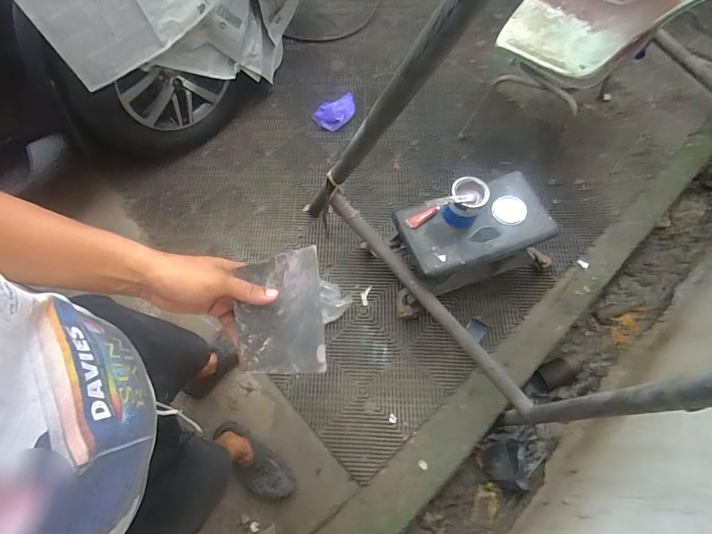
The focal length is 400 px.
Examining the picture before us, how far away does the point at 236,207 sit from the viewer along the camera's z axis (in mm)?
1651

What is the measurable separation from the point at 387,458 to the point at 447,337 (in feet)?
1.46

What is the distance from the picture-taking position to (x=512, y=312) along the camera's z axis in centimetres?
150.1

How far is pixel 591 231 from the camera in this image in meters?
1.64

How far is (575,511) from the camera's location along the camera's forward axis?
1.01 meters

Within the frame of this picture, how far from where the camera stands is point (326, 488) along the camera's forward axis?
4.136ft

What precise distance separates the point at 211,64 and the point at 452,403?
151.7 centimetres

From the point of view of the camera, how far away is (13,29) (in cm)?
102.1

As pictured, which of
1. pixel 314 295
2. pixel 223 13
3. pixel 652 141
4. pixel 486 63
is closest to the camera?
pixel 314 295

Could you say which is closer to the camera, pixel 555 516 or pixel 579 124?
pixel 555 516

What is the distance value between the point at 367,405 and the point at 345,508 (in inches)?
12.37

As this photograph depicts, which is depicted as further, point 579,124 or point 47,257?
point 579,124

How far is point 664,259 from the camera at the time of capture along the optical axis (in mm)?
1738

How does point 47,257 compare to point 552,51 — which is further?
point 552,51

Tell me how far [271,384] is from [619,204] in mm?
1502

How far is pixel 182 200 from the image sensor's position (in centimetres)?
164.3

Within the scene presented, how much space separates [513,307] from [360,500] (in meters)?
0.84

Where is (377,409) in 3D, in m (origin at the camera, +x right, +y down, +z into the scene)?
(0.066, 0.474, 1.351)

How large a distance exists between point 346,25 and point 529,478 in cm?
210.2

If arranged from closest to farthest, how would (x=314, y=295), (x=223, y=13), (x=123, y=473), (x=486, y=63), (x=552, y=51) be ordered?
1. (x=123, y=473)
2. (x=314, y=295)
3. (x=223, y=13)
4. (x=552, y=51)
5. (x=486, y=63)

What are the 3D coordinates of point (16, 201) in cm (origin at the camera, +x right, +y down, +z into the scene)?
(-32.8, -6.3, 36.7)

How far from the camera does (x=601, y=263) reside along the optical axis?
5.160 ft

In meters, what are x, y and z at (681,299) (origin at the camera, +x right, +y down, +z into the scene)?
(1.096, 0.110, 1.454)
